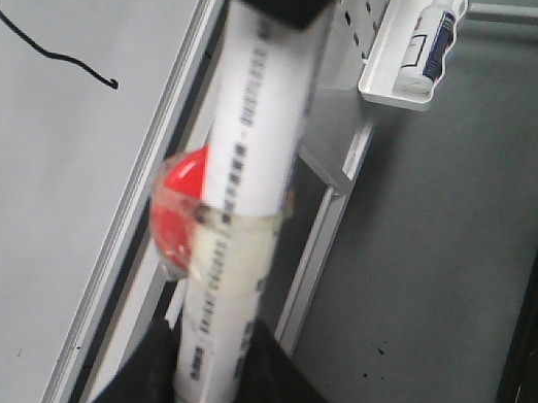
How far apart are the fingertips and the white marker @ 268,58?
Roughly 7.3 cm.
